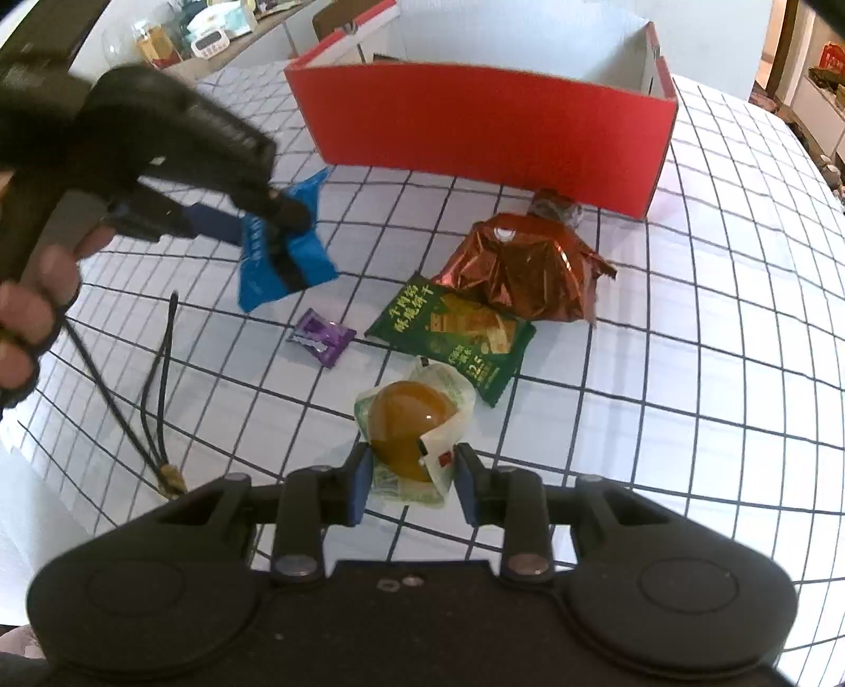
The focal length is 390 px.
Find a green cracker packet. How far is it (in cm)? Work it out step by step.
Location: (426, 321)
Endpoints: (394, 298), (517, 368)
Size in pixels = √((517 - 394)² + (368 - 298)²) = 142 px
Physical size ≈ 8.2 cm
Depth = focal length × physical size / size in pixels = 390 × 8.2 / 142 = 22.5 cm
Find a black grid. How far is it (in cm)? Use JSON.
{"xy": [714, 299], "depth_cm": 20.7}
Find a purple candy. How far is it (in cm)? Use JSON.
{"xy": [327, 340], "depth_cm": 23.5}
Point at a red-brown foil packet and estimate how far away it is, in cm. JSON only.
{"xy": [529, 266], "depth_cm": 19.2}
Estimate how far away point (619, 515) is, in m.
0.072
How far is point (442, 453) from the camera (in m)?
0.126
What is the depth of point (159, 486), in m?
0.220
